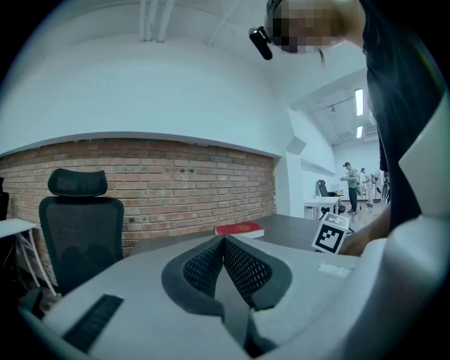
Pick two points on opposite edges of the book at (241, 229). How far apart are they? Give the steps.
Real size ≈ 29.9 cm
Endpoints: (214, 229), (264, 229)
Size in the image = 264 - 214 = 50 px
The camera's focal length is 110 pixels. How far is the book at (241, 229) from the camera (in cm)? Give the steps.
Distance from the camera = focal length · real size / size in the image = 110 · 29.9 / 50 = 65.8 cm
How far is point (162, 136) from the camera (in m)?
0.673
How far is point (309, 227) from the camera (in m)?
0.604
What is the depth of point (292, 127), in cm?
109.6
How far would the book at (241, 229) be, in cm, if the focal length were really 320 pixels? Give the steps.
Distance from the camera = focal length · real size / size in the image = 320 · 29.9 / 50 = 191.4 cm
